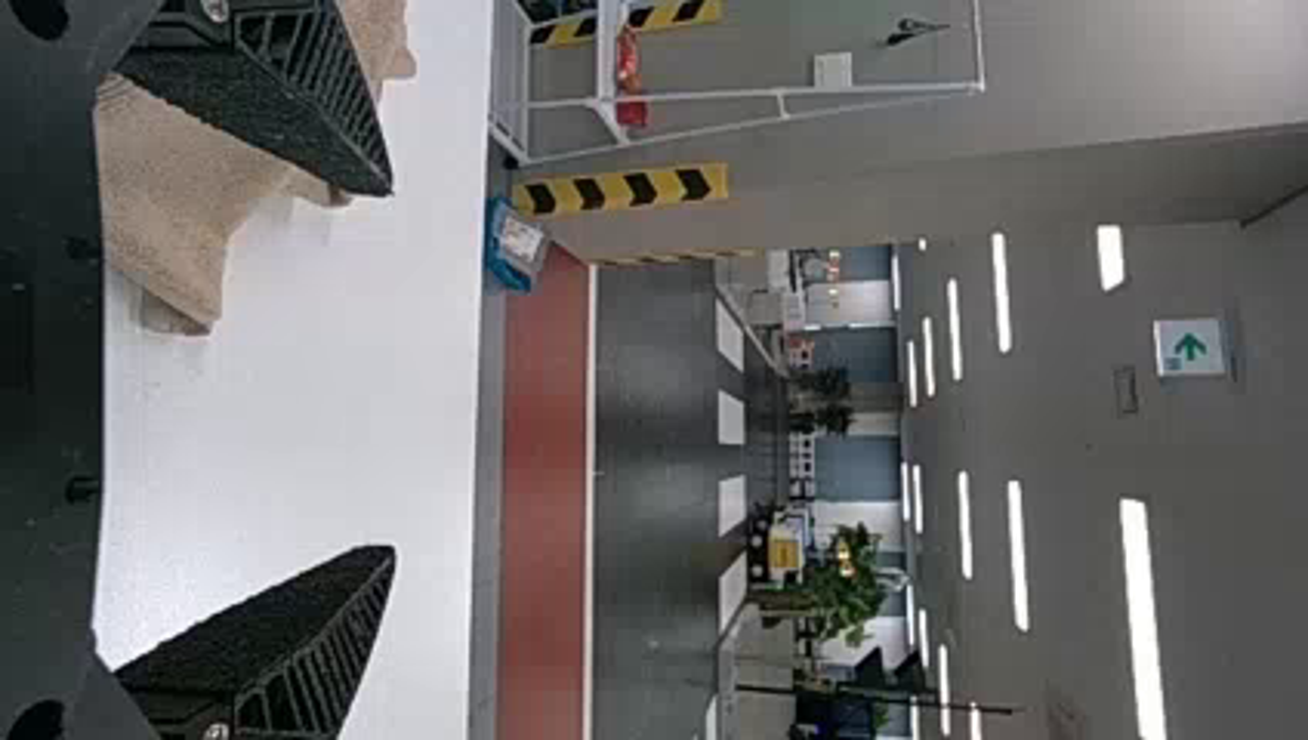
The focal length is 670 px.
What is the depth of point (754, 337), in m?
10.01
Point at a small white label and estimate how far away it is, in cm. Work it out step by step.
Location: (1186, 346)
Edge pixels: (1189, 322), (1192, 374)
Apparent size = sqrt((1192 - 1189)^2 + (374 - 322)^2) = 52 px
True size: about 21.4 cm
Distance = focal length * true size / apparent size = 670 * 21.4 / 52 = 275.7 cm
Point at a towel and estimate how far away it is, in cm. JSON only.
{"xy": [189, 177], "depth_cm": 32.1}
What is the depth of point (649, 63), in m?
2.41
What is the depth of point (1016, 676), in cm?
607.6
